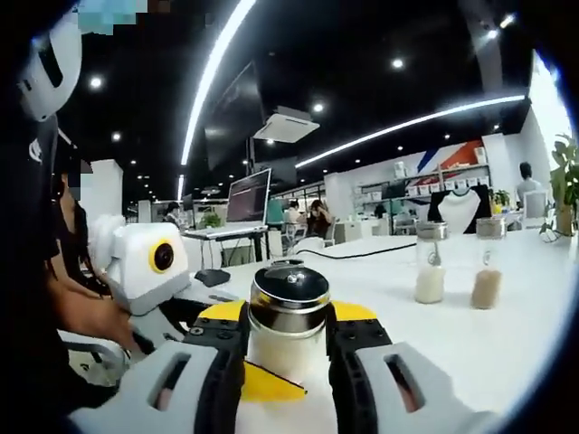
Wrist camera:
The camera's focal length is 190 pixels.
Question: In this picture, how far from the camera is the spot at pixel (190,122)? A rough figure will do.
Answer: 98 in, roughly.

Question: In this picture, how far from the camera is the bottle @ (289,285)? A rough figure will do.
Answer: 4 in, roughly.

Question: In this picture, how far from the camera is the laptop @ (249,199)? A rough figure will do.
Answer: 34 in, roughly.

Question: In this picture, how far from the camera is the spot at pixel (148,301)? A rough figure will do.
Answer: 4 in, roughly.

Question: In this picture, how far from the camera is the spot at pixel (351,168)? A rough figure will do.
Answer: 234 in, roughly.

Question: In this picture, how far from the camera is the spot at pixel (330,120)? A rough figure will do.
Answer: 141 in, roughly.

